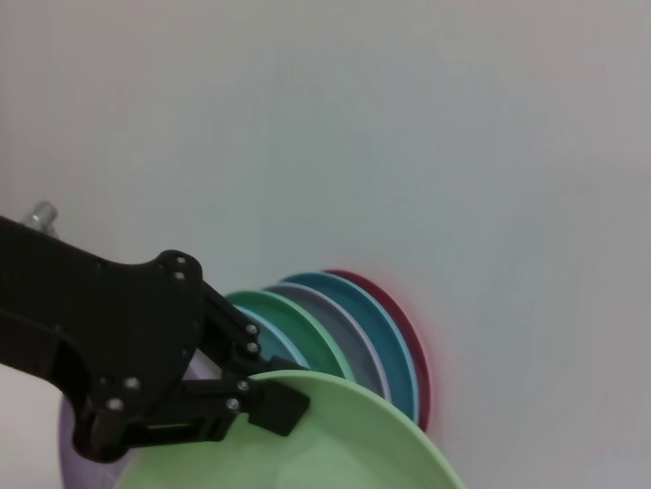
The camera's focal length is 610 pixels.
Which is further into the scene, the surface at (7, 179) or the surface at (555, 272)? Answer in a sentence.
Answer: Of the surface at (7, 179) and the surface at (555, 272), the one sitting further away is the surface at (7, 179).
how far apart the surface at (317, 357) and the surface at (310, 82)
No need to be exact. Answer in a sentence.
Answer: The distance from the surface at (317, 357) to the surface at (310, 82) is 25 cm.
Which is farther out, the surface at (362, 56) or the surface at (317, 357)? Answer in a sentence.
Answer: Between the surface at (362, 56) and the surface at (317, 357), the object deeper in the scene is the surface at (362, 56).
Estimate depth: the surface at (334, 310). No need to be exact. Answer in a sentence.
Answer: By my estimate, the surface at (334, 310) is 47 cm from the camera.
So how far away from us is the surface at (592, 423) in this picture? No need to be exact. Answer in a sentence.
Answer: The estimated depth of the surface at (592, 423) from the camera is 43 cm.
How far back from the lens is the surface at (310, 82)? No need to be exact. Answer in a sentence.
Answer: In camera coordinates, the surface at (310, 82) has a depth of 54 cm.
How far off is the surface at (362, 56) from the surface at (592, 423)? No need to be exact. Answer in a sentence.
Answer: The surface at (592, 423) and the surface at (362, 56) are 33 cm apart.
